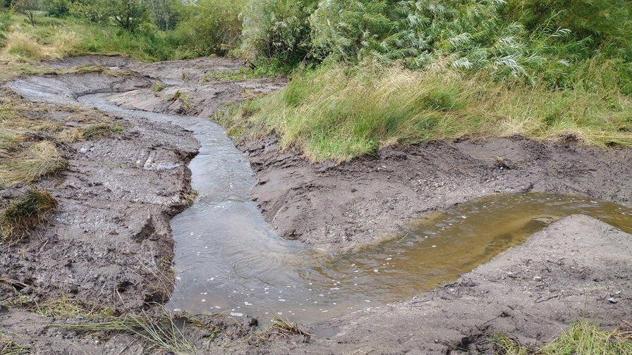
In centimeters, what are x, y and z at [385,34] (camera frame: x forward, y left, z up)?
(977, -161, 332)

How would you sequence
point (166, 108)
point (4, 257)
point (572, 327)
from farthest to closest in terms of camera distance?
point (166, 108) > point (4, 257) > point (572, 327)

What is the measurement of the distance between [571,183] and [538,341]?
448 centimetres

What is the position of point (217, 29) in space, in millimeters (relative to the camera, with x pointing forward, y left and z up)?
(22531, 5272, 7955)

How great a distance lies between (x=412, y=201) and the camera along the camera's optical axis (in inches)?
230

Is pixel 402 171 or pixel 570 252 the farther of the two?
pixel 402 171

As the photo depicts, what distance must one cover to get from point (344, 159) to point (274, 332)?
370 centimetres

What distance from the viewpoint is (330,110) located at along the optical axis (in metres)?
7.29

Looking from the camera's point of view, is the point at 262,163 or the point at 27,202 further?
the point at 262,163

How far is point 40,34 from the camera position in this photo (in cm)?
2048

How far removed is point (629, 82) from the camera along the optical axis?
9.11 metres

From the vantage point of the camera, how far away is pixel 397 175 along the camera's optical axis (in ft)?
21.1

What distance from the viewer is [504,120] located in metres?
7.98

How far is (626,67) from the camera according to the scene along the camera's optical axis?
9.38 metres

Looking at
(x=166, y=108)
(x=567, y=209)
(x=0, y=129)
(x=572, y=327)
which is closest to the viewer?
(x=572, y=327)

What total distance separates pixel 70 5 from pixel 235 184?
24.2m

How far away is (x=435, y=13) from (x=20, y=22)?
22.6 m

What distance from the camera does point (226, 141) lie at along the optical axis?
361 inches

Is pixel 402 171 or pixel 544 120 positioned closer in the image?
pixel 402 171

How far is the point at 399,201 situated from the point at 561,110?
447cm

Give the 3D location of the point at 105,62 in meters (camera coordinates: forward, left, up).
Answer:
(20.19, 10.11, 5.54)

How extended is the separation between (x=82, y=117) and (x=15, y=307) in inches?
251

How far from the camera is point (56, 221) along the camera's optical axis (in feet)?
15.6
